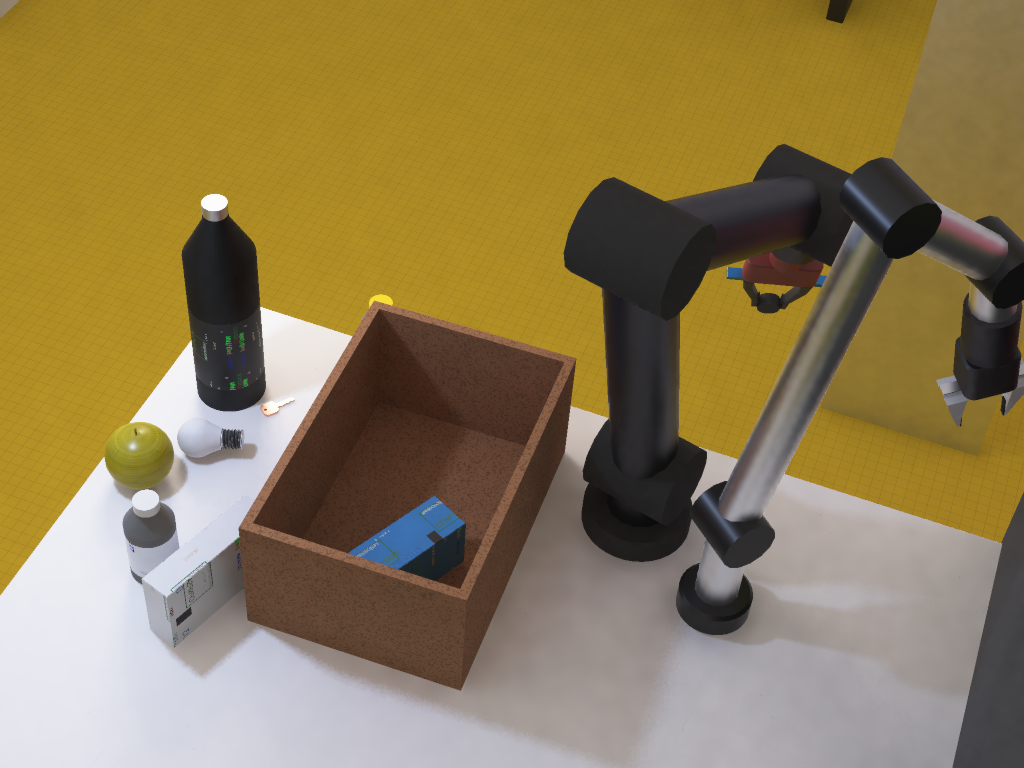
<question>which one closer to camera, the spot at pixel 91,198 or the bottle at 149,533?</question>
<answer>In this photo, of the spot at pixel 91,198 and the bottle at 149,533, the one closer to the camera is the bottle at 149,533.</answer>
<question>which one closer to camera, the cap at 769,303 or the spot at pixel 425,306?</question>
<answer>In this photo, of the cap at 769,303 and the spot at pixel 425,306, the one closer to the camera is the cap at 769,303.</answer>
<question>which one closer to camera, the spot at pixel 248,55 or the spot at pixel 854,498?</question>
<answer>In this photo, of the spot at pixel 248,55 and the spot at pixel 854,498, the one closer to the camera is the spot at pixel 854,498.</answer>
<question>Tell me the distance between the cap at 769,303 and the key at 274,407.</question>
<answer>Between the cap at 769,303 and the key at 274,407, the distance is 64 centimetres.</answer>
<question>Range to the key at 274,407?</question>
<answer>The depth of the key at 274,407 is 212 centimetres.</answer>
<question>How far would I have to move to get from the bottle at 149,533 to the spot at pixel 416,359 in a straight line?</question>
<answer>The actual distance between the bottle at 149,533 and the spot at pixel 416,359 is close to 40 centimetres.</answer>
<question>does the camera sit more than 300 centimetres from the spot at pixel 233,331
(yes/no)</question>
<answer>No.</answer>
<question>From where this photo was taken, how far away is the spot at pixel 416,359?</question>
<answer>The camera is separated from the spot at pixel 416,359 by 206 centimetres.</answer>
